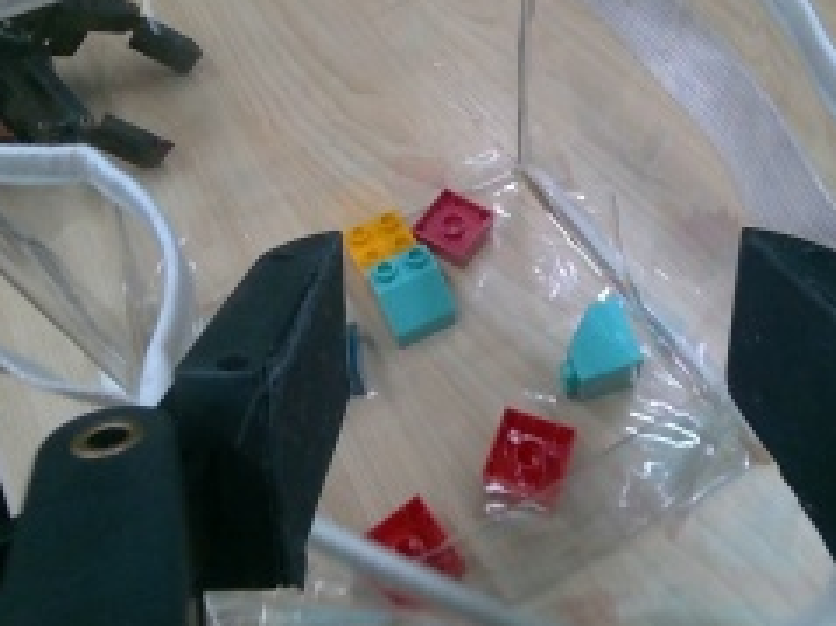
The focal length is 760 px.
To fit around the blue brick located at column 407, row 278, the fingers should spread 31 mm.
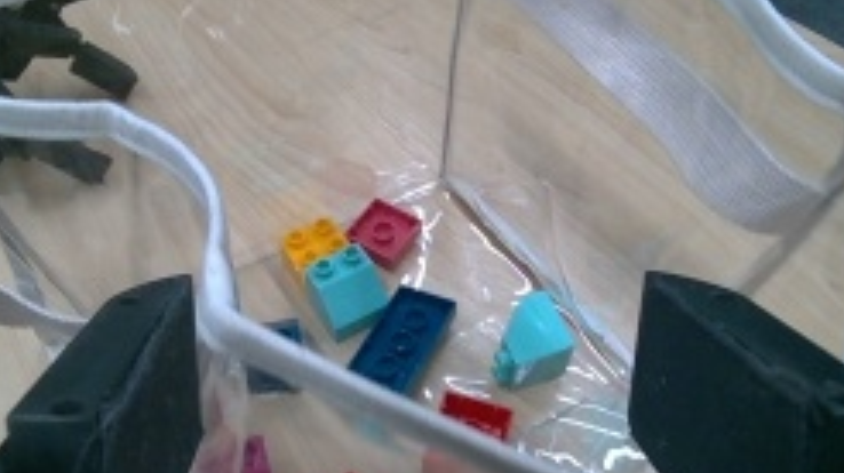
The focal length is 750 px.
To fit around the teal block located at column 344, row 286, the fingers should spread 36 mm.
